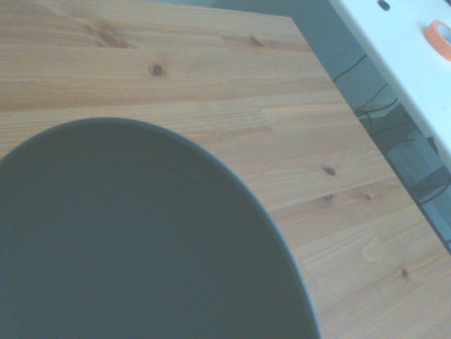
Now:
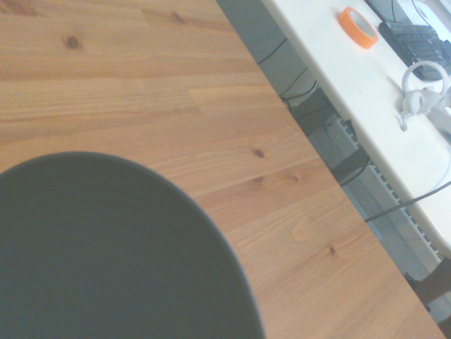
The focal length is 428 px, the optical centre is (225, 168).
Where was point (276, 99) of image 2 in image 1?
[351, 117]
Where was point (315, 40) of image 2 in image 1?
[396, 55]
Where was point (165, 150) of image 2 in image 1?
[237, 167]
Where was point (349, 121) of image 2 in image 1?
[431, 138]
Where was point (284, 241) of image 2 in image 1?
[352, 261]
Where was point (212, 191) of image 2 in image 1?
[280, 208]
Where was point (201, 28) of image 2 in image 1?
[277, 49]
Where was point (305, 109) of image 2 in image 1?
[385, 125]
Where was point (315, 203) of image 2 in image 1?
[388, 223]
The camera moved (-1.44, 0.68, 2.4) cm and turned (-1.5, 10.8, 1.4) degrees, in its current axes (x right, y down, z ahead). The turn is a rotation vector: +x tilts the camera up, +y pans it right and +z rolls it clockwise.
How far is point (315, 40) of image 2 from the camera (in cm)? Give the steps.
In image 1: (396, 55)
Lens distortion: small
With the camera's turn undone = (396, 55) rotated by (1.5, -10.8, -1.4) degrees = (306, 46)
Parallax in x = 306 - 315 = -9 px, too small to triangulate
Depth by eye ≈ 86.9 cm
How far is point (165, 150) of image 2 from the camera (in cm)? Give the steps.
In image 1: (237, 167)
Lens distortion: small
With the camera's turn undone = (237, 167) rotated by (1.5, -10.8, -1.4) degrees = (156, 156)
Parallax in x = 156 - 165 = -9 px, too small to triangulate
Depth by eye ≈ 45.0 cm
